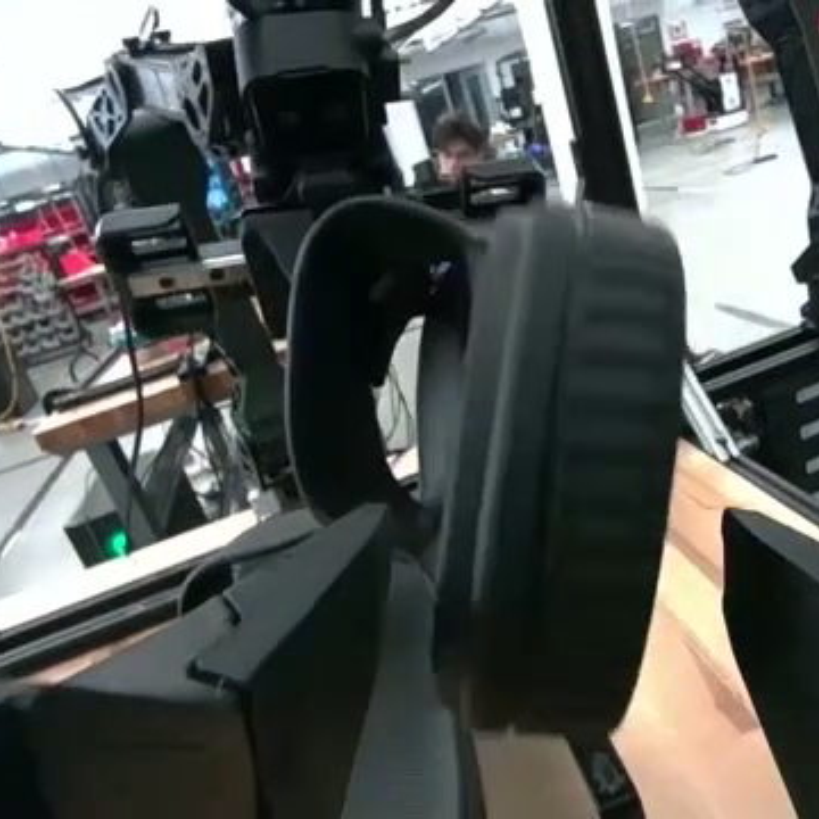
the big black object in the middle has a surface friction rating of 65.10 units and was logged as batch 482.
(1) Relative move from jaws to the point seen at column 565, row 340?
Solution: 0.2 cm left; 3.1 cm up; 0.1 cm back
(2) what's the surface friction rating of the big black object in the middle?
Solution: its surface friction rating is 65.10 units.
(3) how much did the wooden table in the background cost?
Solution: can't tell from the photo
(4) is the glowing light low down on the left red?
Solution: no, that light is glowing green.
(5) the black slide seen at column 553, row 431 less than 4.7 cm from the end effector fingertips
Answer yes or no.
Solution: yes
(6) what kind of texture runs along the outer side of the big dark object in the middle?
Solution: it has a row of raised ridges along its side.
